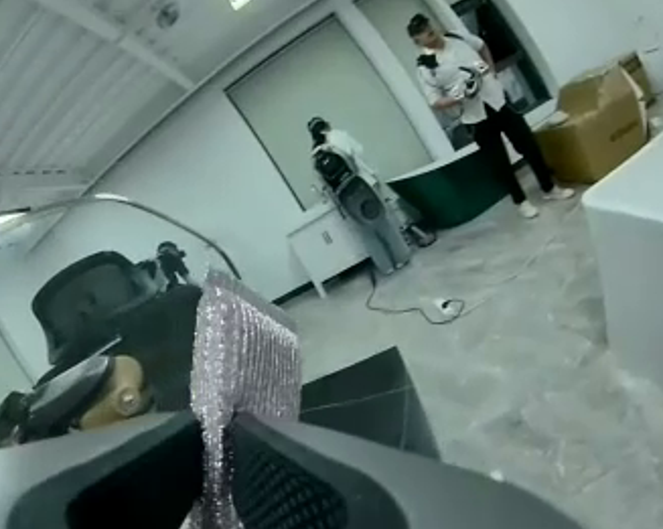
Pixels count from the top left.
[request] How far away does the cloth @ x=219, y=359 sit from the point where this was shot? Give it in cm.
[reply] approx. 9.5 cm
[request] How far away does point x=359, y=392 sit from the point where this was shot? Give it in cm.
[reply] approx. 44.8 cm
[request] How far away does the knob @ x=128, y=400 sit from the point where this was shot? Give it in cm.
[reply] approx. 18.3 cm
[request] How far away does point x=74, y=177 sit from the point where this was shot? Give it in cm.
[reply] approx. 282.1 cm
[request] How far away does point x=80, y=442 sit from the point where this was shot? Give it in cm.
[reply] approx. 5.7 cm
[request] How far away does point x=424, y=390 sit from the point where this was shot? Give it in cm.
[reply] approx. 141.0 cm
